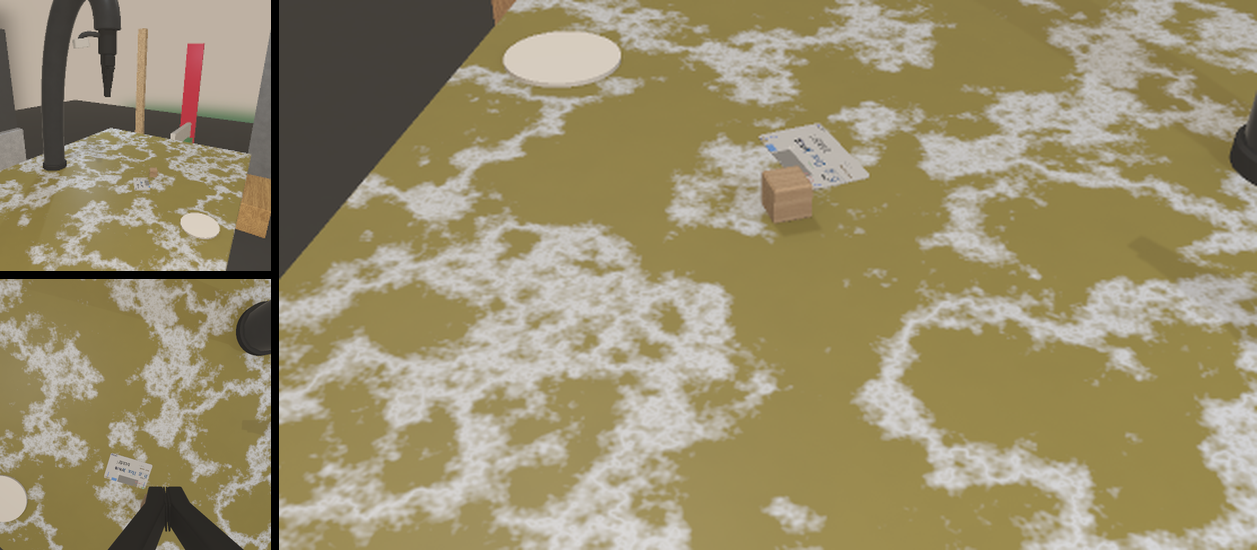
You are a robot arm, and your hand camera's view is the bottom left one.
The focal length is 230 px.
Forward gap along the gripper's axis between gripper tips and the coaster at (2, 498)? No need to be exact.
Approx. 29 centimetres
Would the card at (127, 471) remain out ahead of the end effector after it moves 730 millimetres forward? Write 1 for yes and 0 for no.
0
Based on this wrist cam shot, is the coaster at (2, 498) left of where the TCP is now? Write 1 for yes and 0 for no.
1
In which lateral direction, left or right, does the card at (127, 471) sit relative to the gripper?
Left
